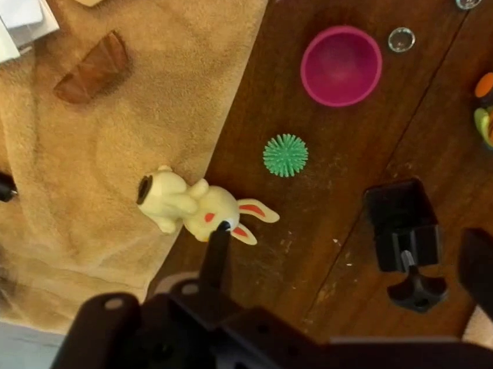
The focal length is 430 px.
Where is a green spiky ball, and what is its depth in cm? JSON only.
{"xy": [286, 155], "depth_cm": 36.8}
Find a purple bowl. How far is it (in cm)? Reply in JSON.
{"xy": [342, 65], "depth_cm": 34.0}
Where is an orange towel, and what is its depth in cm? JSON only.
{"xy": [171, 109], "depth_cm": 37.2}
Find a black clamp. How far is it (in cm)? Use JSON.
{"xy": [398, 225], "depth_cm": 37.9}
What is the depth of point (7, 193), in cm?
40.2
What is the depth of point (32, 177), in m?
0.396
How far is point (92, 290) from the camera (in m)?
0.518
